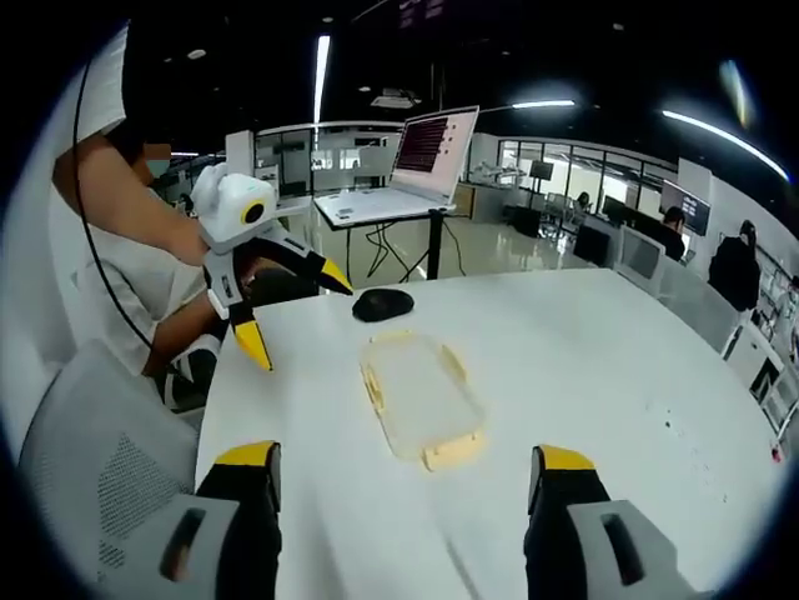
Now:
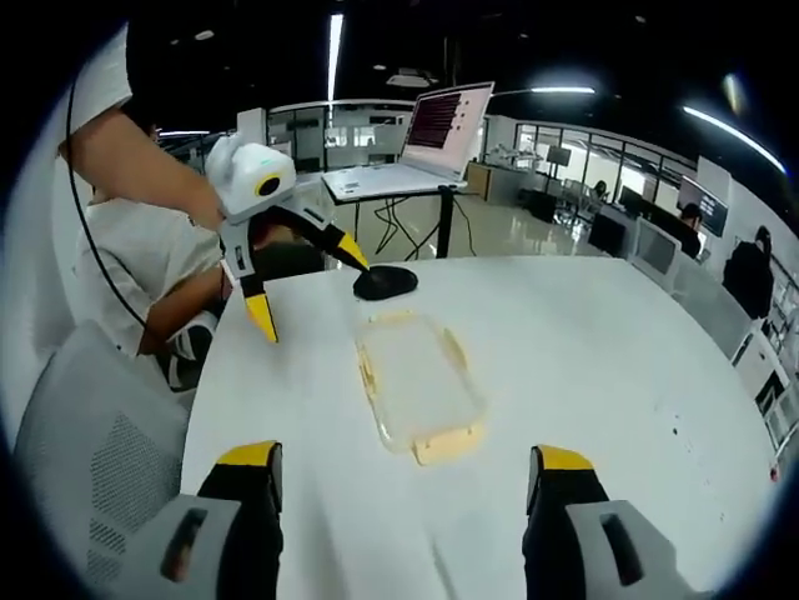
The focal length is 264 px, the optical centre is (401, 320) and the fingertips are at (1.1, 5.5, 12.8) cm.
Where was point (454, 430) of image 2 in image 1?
[459, 438]
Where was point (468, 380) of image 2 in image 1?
[468, 391]
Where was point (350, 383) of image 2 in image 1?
[355, 400]
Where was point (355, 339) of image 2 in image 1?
[358, 359]
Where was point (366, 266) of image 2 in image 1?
[354, 291]
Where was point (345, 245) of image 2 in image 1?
[329, 271]
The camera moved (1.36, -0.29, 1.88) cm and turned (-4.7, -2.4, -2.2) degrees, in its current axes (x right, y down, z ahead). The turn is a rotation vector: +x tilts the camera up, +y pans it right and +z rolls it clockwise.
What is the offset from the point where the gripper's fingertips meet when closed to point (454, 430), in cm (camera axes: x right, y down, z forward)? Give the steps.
In image 1: (459, 438)
Lens distortion: too large to triangulate
Estimated depth ≈ 22.5 cm
Right of the camera ≈ 4.9 cm
Down from the camera ≈ 10.2 cm
From the fingertips = (right, down, depth) - fingertips = (4.9, 10.2, 22.5) - (1.1, 5.5, 12.8) = (3.8, 4.7, 9.7) cm
Between the fingers? no
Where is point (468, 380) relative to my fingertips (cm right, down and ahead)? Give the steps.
In image 1: (468, 391)
Lens distortion: small
Corrected for the turn = (468, 391) rotated by (4.7, 2.4, 2.2) degrees = (476, 372)
Parallax in x = 476 - 468 = 8 px, too small to triangulate
Estimated depth ≈ 27.9 cm
Right of the camera ≈ 7.5 cm
Down from the camera ≈ 6.7 cm
From the fingertips = (right, down, depth) - fingertips = (7.5, 6.7, 27.9) - (1.1, 5.5, 12.8) = (6.4, 1.2, 15.1) cm
Between the fingers? no
